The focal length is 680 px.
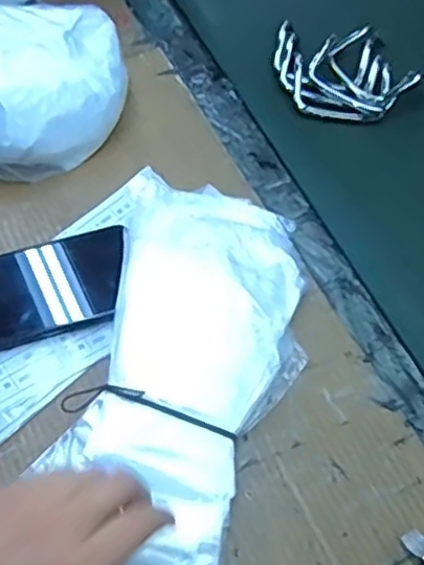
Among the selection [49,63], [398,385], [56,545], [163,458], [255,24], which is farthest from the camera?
[255,24]

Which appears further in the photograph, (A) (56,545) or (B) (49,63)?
(B) (49,63)

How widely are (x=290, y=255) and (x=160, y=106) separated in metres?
0.195

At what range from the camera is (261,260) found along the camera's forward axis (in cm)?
52.6

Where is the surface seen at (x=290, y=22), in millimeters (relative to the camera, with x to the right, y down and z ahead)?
(75, -249, 664)

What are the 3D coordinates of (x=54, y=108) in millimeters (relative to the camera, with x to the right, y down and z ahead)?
(-127, -141, 555)

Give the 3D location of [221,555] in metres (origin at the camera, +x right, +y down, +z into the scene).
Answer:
(0.006, 0.181, 0.441)

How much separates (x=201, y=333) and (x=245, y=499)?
120mm

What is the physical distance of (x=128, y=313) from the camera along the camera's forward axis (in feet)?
1.611

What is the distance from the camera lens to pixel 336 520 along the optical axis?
0.457 meters

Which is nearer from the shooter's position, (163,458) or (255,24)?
(163,458)

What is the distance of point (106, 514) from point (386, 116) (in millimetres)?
452

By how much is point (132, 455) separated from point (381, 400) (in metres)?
0.188

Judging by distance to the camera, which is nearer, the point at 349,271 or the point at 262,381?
the point at 262,381

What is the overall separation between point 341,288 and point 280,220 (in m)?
0.077

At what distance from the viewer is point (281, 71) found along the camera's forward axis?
640 mm

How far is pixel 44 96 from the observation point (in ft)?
1.813

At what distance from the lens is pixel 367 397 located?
500 millimetres

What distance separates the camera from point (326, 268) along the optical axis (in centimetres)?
55.1

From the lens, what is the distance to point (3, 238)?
54.9 centimetres

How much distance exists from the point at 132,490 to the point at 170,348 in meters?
0.137

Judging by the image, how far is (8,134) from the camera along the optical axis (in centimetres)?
54.5

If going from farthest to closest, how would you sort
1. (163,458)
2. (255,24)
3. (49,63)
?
(255,24), (49,63), (163,458)
